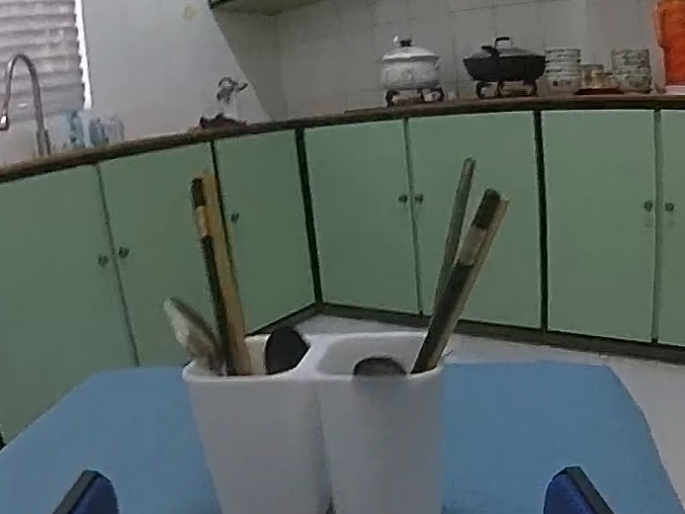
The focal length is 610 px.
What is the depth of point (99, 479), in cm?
10.8
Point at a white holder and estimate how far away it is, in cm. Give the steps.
Pixel: (382, 423)
Endpoints: (323, 444), (440, 441)
Span in the image = √((440 - 323)² + (444 - 441)²) = 117 px
Actual span ≈ 6.6 cm
Distance from the camera = focal length × actual span / span in the image = 610 × 6.6 / 117 = 34.4 cm
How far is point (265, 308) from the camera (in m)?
2.243
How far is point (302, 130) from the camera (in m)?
2.261
